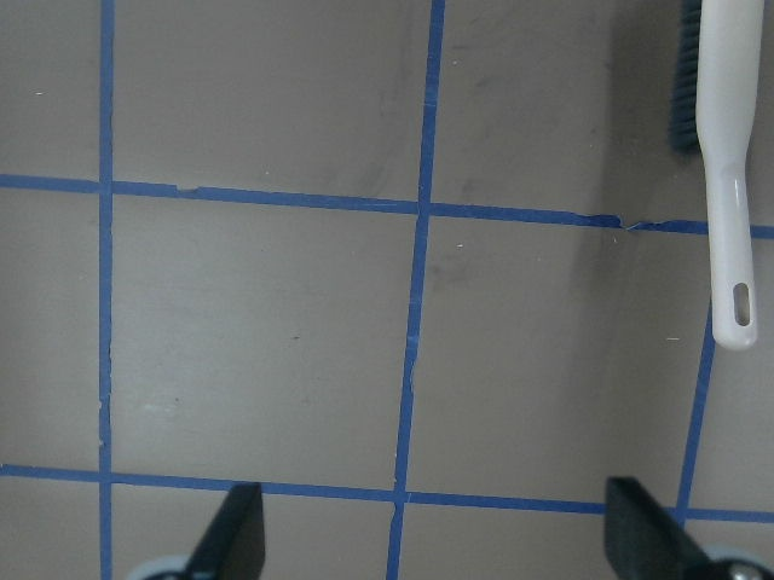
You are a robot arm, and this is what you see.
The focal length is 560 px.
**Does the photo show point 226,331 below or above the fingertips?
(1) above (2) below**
1

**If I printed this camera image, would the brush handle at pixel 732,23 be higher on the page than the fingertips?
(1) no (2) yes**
2

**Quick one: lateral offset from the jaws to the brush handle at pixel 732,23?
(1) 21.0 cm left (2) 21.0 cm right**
2

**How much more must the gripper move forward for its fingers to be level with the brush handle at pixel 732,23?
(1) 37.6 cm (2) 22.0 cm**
2

